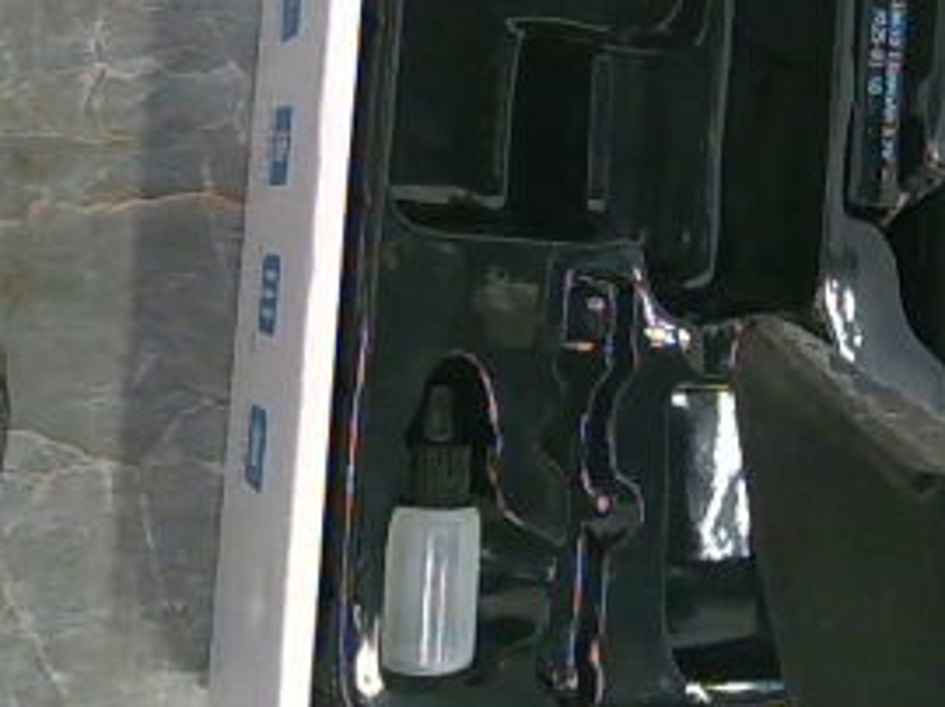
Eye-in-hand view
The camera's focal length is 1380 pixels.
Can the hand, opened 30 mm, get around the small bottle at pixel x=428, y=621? Yes
